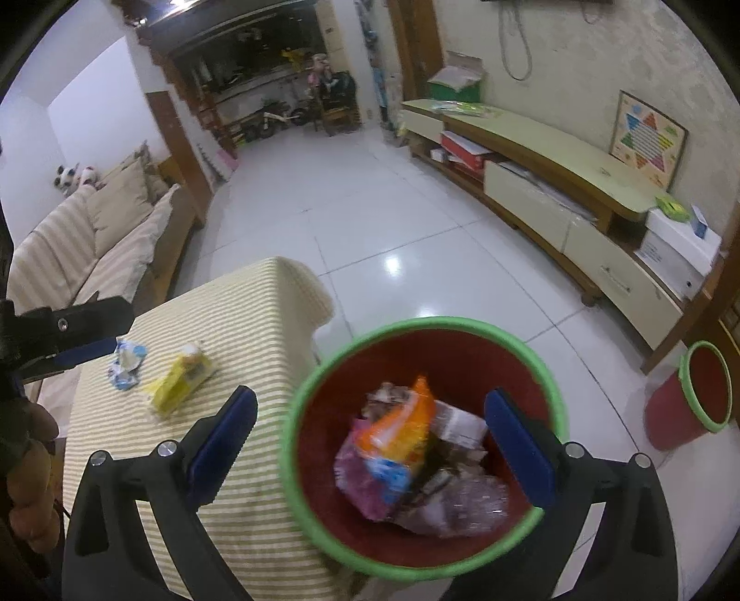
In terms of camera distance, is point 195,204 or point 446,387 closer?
point 446,387

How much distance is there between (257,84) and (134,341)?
453.5cm

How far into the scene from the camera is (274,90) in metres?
3.234

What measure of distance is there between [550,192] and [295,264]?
0.867 metres

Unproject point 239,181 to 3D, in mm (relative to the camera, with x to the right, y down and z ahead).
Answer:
(-1202, -1185, 2218)

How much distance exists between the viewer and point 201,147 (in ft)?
6.553

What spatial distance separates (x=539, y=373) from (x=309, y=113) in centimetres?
437.2

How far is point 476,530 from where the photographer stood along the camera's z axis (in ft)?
0.612

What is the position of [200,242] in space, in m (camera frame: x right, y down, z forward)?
(-1.123, -0.455, 1.590)

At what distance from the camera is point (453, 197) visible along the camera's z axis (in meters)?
1.319

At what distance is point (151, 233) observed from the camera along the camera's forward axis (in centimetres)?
99.2

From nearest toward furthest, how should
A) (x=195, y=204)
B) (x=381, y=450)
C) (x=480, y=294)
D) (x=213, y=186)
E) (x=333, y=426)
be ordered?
(x=381, y=450)
(x=333, y=426)
(x=480, y=294)
(x=195, y=204)
(x=213, y=186)

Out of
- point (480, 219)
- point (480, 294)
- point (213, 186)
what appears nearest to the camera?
point (480, 294)

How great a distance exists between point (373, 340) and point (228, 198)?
2290mm

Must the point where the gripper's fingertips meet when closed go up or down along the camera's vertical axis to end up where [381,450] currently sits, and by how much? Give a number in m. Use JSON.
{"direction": "down", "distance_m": 0.094}

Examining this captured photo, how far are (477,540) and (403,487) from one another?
0.092 meters

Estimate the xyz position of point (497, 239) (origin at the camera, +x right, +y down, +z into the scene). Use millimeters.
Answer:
(517, -292, 1055)

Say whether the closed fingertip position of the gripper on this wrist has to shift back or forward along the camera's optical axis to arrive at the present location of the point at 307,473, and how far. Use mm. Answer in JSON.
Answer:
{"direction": "forward", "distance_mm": 92}

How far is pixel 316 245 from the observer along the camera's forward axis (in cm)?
124.5

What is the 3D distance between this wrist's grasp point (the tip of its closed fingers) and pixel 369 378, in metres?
0.189

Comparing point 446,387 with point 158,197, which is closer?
point 446,387

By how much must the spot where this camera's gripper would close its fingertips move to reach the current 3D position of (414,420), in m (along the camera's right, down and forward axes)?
(0.042, 0.072, 0.136)

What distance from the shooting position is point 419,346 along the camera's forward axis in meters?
0.301

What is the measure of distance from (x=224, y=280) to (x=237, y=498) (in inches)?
13.84

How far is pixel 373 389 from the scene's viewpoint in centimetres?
32.7

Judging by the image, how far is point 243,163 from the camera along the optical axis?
2.687 m

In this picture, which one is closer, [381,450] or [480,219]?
[381,450]
